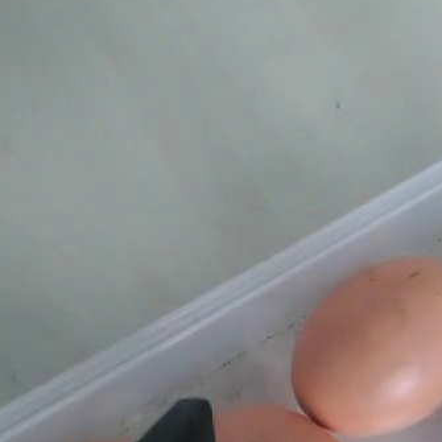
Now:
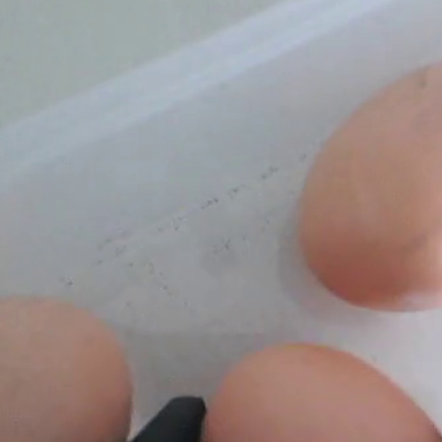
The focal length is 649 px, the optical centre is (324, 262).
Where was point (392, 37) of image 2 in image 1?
[353, 232]
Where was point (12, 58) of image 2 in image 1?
[83, 270]
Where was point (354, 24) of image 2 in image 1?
[325, 225]
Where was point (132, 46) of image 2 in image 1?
[167, 255]
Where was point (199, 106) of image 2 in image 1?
[215, 293]
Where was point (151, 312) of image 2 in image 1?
out of view
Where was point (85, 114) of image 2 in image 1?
[134, 306]
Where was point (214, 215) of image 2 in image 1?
[228, 373]
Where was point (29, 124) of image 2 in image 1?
[95, 316]
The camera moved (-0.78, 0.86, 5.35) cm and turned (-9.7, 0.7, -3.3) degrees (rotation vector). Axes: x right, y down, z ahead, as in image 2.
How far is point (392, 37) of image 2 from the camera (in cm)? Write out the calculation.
In image 1: (353, 232)
Lens distortion: small
With the camera's turn undone = (353, 232) rotated by (9.7, -0.7, 3.3) degrees = (351, 122)
Parallax in y = 122 - 37 = 85 px
Pixels from centre = 122 - 262 = -140 px
Depth = (focal length * move down - pixels from centre * move ahead) / parallax = (649 * 0.86 - (-140) * 5.35) / 85 = (558.14 - (-749)) / 85 = 1307.14 / 85 = 15.4 cm
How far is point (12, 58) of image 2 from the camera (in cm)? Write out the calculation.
In image 1: (83, 270)
Lens distortion: small
With the camera's turn undone = (83, 270) rotated by (9.7, -0.7, 3.3) degrees = (74, 145)
Parallax in y = 145 - 58 = 87 px
Pixels from centre = 145 - 262 = -117 px
Depth = (focal length * move down - pixels from centre * move ahead) / parallax = (649 * 0.86 - (-117) * 5.35) / 87 = (558.14 - (-625.95)) / 87 = 1184.09 / 87 = 13.6 cm
